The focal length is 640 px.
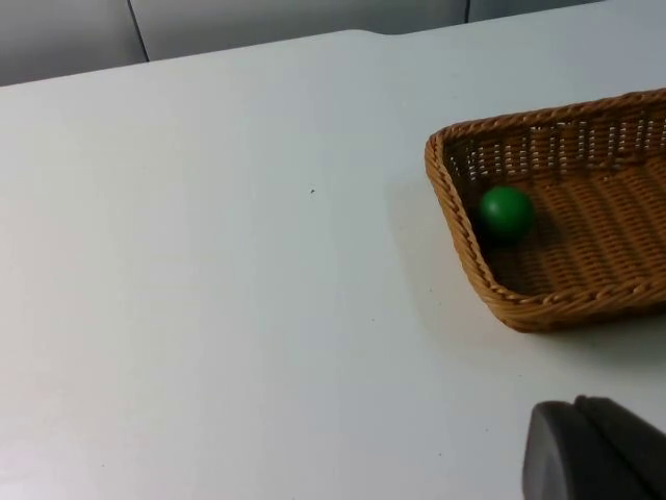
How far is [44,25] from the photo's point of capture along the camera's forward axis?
0.756 meters

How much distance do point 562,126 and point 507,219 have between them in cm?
10.3

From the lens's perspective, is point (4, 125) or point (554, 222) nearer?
point (554, 222)

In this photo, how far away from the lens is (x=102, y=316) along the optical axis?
0.505m

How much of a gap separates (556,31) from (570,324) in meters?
0.419

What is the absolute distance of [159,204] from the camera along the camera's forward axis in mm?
587

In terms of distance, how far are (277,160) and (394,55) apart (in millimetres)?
212

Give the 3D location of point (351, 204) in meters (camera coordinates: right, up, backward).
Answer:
(0.013, 0.051, -0.569)

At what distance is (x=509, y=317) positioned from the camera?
0.419 m

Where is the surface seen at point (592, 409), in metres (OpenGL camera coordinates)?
(0.045, -0.026, -0.113)

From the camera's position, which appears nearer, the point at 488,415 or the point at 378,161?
the point at 488,415

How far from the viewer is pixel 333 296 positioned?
50.2 centimetres

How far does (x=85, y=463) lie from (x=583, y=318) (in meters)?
0.350

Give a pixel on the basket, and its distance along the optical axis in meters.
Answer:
(446, 197), 0.475 meters

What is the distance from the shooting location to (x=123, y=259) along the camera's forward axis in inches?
21.41

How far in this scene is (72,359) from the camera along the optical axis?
0.480m

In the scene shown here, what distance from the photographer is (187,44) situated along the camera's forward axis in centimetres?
79.7

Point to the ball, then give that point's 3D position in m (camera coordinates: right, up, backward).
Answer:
(506, 215), at (0.129, 0.035, -0.488)

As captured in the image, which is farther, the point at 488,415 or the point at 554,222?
the point at 554,222
